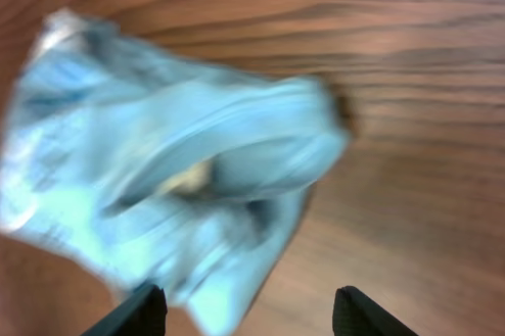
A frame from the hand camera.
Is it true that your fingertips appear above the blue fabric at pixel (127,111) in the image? No.
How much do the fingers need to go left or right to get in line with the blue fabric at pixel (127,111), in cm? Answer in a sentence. To line the gripper up with the blue fabric at pixel (127,111), it needs to move 6.8 centimetres to the left.
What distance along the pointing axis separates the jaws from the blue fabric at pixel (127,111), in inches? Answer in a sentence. The blue fabric at pixel (127,111) lies ahead of the gripper tips, along the gripper axis, by 4.4 inches.
